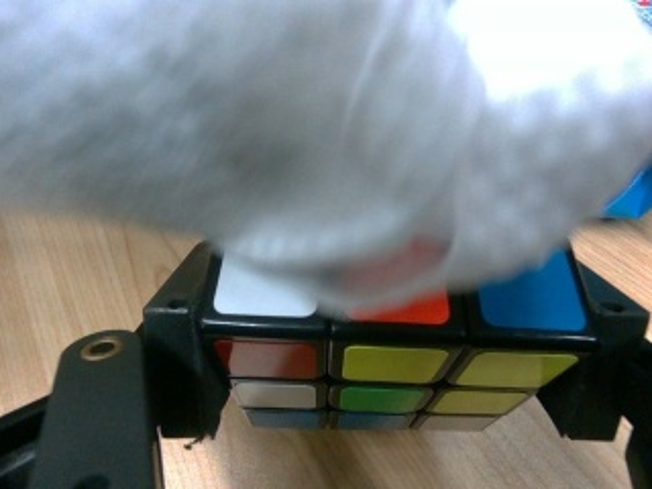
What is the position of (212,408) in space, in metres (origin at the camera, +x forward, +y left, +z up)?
(0.066, 0.017, -0.025)

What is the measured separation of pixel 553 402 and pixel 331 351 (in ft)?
0.12

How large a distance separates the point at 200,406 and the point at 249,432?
0.08 metres

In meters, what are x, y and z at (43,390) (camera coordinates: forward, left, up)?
(0.141, 0.090, -0.047)

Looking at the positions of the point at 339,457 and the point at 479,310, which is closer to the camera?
the point at 479,310

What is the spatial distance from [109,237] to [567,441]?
17.7cm

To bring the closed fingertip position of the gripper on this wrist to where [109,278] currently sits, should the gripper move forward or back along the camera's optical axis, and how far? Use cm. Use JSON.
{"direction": "forward", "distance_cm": 5.3}

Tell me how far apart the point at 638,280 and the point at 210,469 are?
16.2cm

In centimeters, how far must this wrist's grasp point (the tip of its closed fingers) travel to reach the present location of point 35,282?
12.9

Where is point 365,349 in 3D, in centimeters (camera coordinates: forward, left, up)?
(5.5, -0.5, -1.3)

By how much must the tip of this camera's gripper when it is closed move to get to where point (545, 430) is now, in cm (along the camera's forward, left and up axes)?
(2.0, -5.7, -5.0)

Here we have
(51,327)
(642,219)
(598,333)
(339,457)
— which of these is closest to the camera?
(598,333)

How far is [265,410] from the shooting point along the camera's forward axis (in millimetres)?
77

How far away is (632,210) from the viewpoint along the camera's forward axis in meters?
0.16

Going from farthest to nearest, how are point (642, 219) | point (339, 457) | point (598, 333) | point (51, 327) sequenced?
point (642, 219) > point (51, 327) > point (339, 457) > point (598, 333)

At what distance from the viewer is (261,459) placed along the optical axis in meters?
0.13

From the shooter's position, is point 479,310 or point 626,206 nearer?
point 479,310

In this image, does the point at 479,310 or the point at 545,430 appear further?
the point at 545,430

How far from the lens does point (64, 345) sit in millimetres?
150

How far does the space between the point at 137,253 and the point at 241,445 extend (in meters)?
0.09

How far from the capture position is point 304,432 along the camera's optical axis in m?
0.13

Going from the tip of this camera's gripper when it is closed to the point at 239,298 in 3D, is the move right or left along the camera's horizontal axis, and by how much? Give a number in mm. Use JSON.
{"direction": "left", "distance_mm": 20}

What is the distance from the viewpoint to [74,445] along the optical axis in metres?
0.04

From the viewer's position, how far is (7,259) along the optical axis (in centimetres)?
17.1

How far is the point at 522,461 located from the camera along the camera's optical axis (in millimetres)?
128

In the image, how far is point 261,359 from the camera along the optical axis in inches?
2.32
